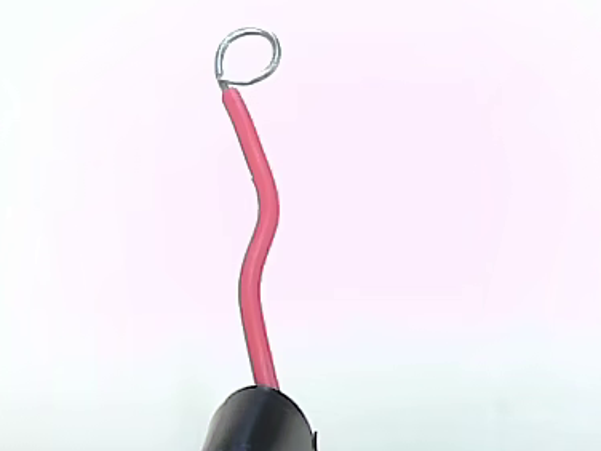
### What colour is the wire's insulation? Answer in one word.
Red

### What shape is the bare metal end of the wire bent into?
It is bent into a rounded loop.

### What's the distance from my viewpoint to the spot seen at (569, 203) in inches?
9.5

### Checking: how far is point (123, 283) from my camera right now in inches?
9.6

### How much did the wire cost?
I can't tell the wire's price from the photo.

